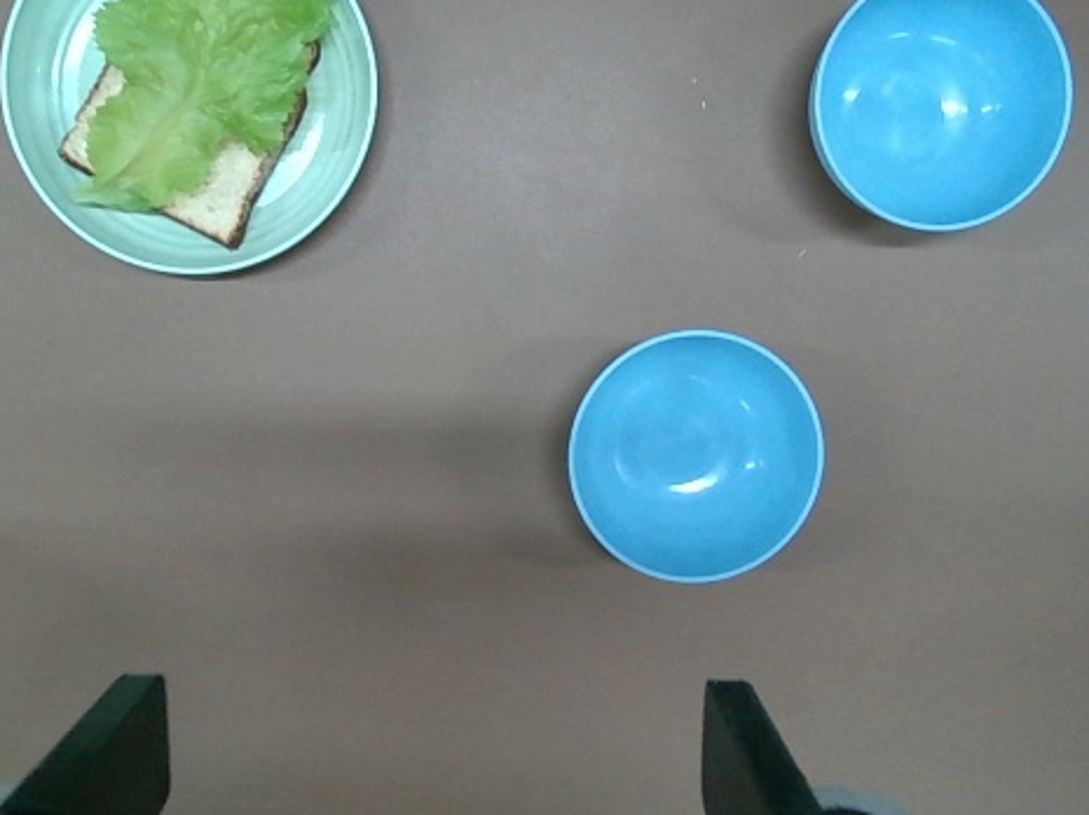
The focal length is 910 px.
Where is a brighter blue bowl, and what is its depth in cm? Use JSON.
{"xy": [942, 94], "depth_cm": 49.9}
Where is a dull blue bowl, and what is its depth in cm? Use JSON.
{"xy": [696, 457], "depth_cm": 51.8}
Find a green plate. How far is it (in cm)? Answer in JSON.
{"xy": [40, 113], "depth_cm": 49.3}
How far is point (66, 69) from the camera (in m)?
0.495
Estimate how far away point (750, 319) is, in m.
0.522
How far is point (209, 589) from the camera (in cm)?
53.2
